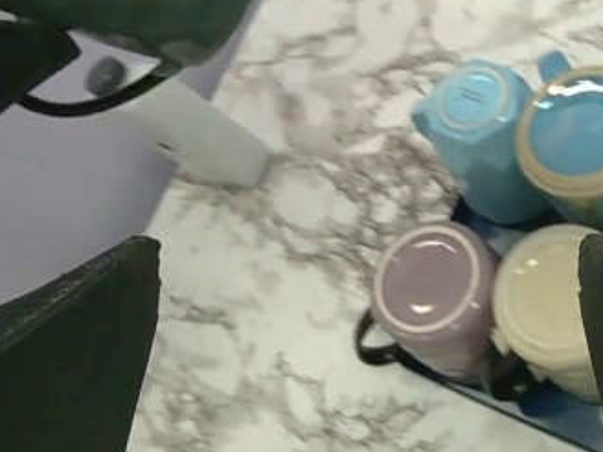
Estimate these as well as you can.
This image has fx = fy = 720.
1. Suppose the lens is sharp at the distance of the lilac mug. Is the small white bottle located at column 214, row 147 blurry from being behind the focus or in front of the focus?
behind the focus
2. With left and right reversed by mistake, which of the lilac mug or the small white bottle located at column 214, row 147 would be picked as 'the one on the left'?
the lilac mug
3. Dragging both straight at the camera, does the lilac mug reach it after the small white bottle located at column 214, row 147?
no
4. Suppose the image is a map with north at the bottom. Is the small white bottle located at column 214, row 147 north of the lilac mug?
no
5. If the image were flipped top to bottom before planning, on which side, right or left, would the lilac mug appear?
right
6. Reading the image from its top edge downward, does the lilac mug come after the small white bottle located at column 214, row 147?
yes
